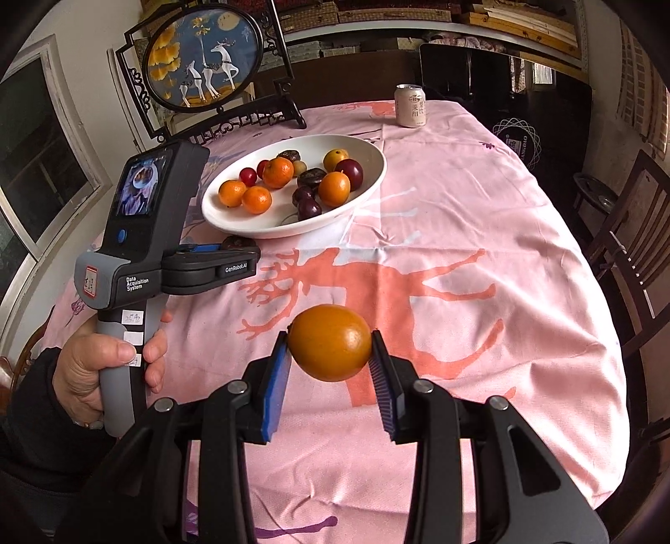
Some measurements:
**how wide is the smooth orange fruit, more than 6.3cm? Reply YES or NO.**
NO.

